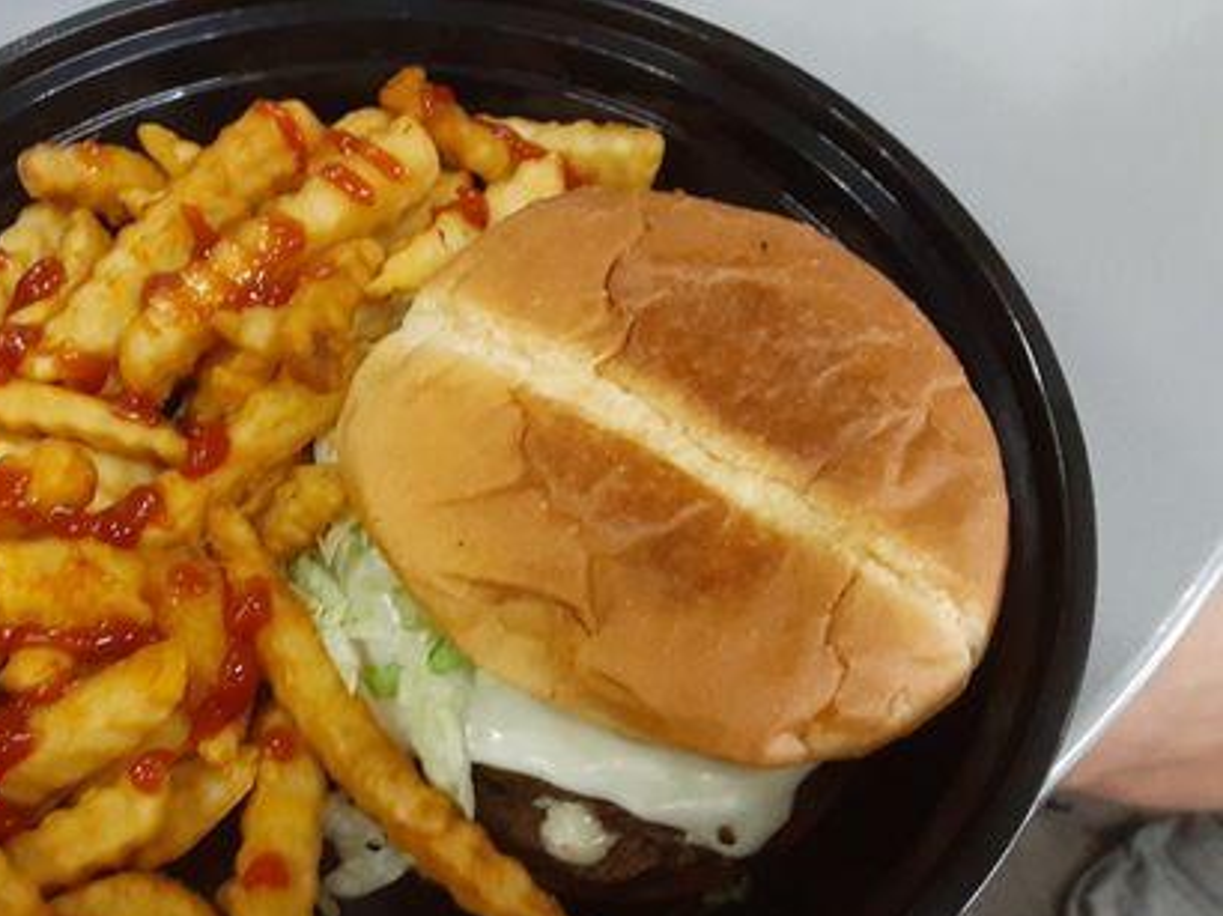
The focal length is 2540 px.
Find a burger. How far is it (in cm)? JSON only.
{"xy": [651, 535], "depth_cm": 36.4}
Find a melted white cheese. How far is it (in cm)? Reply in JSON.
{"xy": [630, 771], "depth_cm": 37.9}
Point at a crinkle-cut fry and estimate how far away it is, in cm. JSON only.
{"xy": [275, 249], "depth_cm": 41.1}
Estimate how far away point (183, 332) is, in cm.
40.5
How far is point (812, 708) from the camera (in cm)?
35.9
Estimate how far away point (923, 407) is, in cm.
37.7
